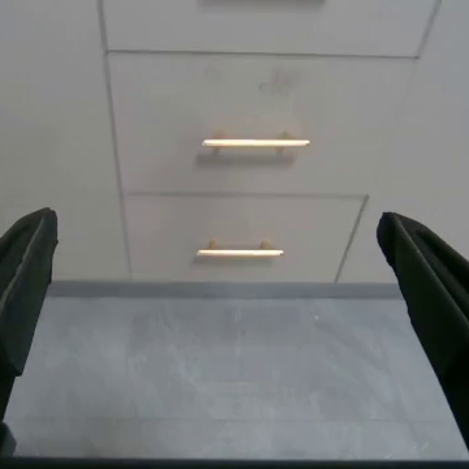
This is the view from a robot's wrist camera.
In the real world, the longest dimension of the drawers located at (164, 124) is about 43 cm.
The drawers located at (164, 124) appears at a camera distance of 64 cm.
